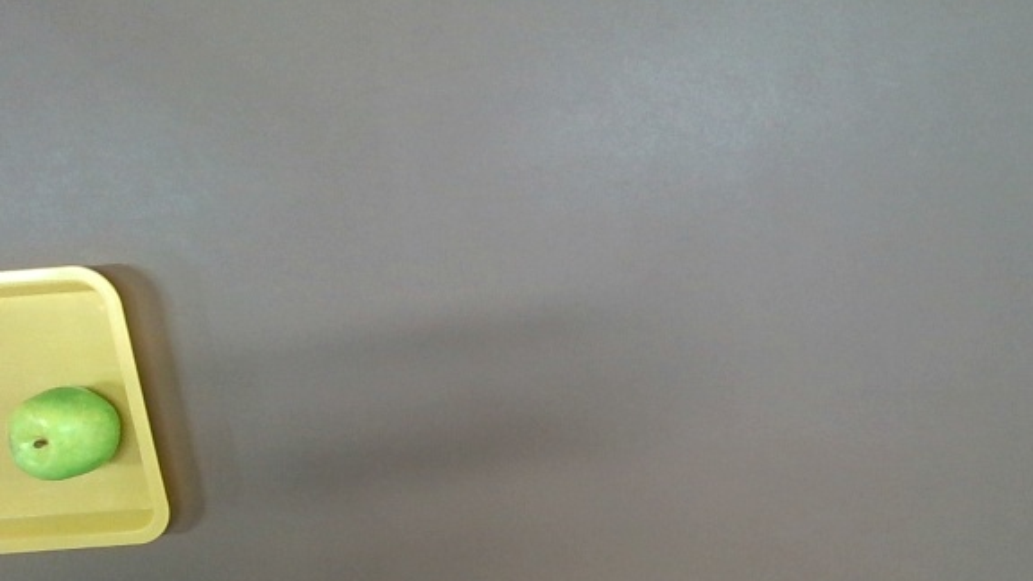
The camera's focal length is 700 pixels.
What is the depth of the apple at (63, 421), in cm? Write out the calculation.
True span ≈ 8.0 cm
Edges: (59, 387), (71, 478)
Span in pixels = √((71 - 59)² + (478 - 387)²) = 92 px
Distance from the camera = focal length × true span / span in pixels = 700 × 8.0 / 92 = 60.9 cm
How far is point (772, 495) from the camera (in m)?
0.66
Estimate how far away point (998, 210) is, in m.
0.59
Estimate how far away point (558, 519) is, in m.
0.67
